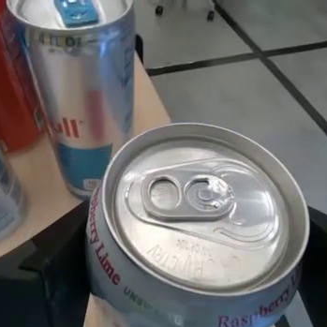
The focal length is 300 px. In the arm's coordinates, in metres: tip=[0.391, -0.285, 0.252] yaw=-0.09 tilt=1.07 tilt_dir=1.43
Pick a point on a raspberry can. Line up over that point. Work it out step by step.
Raspberry can: pixel (197, 225)
Spot straight below the gripper: (188, 218)
Offset right in the image ≈ -0.002 m
Offset up in the image ≈ -0.017 m
Image right, in the arm's axes = (cos(yaw), sin(yaw)) = (cos(-0.09), sin(-0.09)) = (0.996, -0.090)
Image up, in the arm's axes = (-sin(yaw), cos(yaw)) = (0.090, 0.996)
Move = offset right × image right + offset up × image up = -0.002 × (0.996, -0.090) + (-0.017) × (0.090, 0.996) = (-0.004, -0.017) m
New position = tip + move = (0.391, -0.285) + (-0.004, -0.017) = (0.387, -0.302) m
Distance to move = √((-0.004)² + (-0.017)²) = 0.017 m
Lined up to begin with (within 0.02 m)? 0.017 < 0.02, so yes
